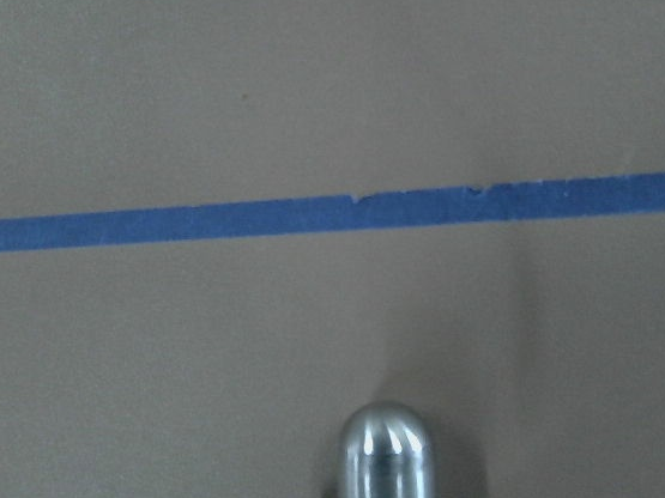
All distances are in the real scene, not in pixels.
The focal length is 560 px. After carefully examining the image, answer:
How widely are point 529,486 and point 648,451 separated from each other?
1.24 inches

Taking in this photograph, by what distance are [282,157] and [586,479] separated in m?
0.12

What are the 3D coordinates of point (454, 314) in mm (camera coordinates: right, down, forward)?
(32, 17, 147)

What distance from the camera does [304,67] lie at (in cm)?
15.2

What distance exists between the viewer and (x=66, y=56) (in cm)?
16.5

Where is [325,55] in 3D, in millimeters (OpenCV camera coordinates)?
(-2, -52, 151)

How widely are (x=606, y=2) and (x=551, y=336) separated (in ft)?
0.28

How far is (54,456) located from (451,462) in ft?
0.39

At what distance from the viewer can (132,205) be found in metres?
0.16

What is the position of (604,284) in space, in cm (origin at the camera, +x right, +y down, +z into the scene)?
(6.9, 0.9, 14.0)

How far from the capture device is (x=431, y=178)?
14.7 centimetres

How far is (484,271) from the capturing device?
0.477ft

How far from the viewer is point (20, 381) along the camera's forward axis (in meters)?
0.17

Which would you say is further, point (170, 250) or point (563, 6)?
point (170, 250)

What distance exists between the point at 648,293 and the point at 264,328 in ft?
0.33

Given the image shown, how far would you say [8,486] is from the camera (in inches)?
6.85

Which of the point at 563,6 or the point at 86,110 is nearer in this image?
the point at 563,6

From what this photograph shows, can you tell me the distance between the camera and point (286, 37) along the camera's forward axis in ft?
0.50

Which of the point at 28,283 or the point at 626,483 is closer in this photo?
the point at 626,483

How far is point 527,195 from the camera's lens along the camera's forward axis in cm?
14.3

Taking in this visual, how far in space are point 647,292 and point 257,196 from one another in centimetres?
10.5
